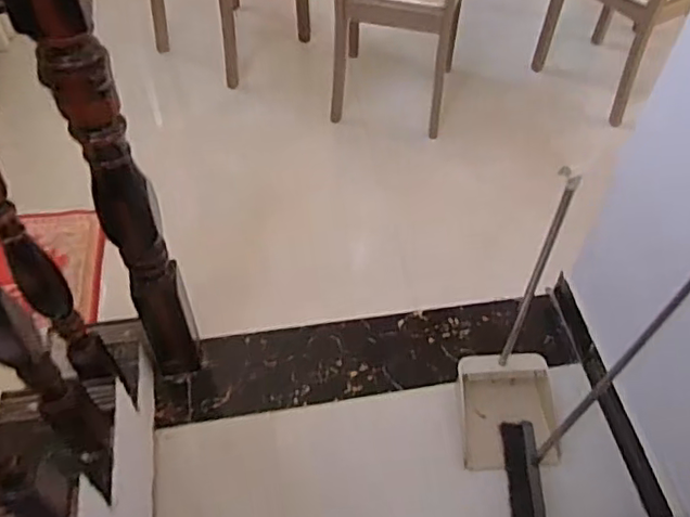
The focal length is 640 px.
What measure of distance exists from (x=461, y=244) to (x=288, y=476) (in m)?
0.875

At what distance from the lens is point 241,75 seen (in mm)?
2300

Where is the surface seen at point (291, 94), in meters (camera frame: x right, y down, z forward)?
(-0.181, -0.571, 2.331)

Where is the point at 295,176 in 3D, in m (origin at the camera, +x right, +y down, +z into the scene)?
(-0.154, -0.264, 2.129)

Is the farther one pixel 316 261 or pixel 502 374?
pixel 316 261

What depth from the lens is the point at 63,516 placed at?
87.3 centimetres

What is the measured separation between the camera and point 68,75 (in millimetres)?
929

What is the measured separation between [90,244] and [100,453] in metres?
0.768

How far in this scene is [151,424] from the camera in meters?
1.382

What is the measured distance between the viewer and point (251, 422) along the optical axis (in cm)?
140.8

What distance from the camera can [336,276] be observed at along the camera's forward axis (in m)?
1.699

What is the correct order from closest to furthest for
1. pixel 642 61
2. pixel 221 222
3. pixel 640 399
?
1. pixel 640 399
2. pixel 642 61
3. pixel 221 222

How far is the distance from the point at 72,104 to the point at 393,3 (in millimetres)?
1136

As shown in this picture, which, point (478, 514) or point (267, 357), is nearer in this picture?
point (478, 514)

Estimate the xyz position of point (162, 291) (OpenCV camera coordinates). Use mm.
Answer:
(-355, 67, 1295)

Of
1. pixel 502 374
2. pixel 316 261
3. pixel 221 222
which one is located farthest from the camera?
pixel 221 222

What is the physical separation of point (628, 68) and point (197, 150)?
56.41 inches

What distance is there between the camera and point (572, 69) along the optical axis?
7.397 ft

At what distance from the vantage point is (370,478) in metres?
1.346

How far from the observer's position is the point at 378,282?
1.735 meters

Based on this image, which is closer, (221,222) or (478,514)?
(478,514)

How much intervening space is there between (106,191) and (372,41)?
131.7 cm

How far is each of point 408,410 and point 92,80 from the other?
0.927 meters
